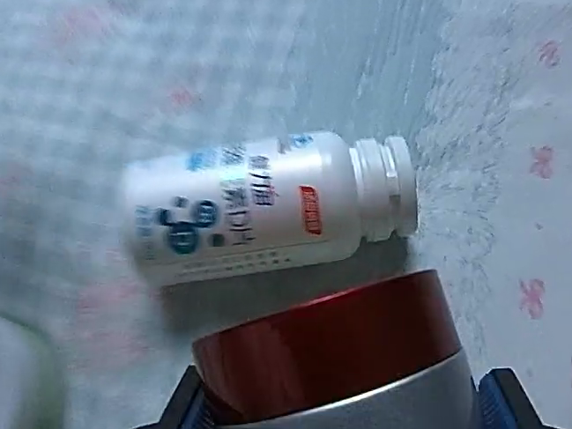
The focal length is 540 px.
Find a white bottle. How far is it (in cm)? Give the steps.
Pixel: (259, 212)
Opposite edges: (129, 225), (414, 183)
Apparent size = √((414 - 129)² + (225 - 183)²) = 288 px
Real size ≈ 10.1 cm
Depth = focal length × real size / apparent size = 540 × 10.1 / 288 = 18.9 cm
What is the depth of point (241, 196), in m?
0.178
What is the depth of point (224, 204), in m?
0.178
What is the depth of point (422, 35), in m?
0.240
